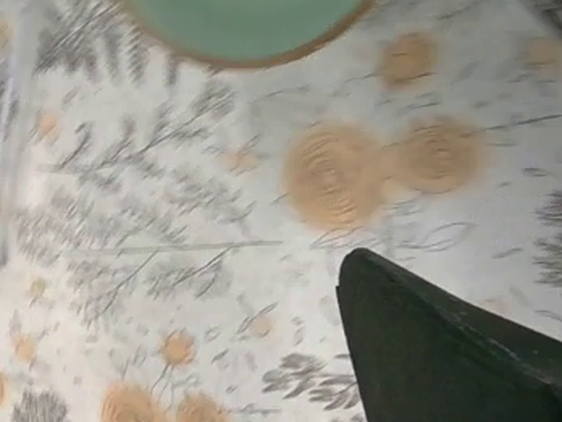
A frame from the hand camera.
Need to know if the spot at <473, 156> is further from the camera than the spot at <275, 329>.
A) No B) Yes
A
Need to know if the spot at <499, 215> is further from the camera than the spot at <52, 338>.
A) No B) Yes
A
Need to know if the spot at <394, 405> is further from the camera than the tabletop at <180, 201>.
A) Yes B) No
B
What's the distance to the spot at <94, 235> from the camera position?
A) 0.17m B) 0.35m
B
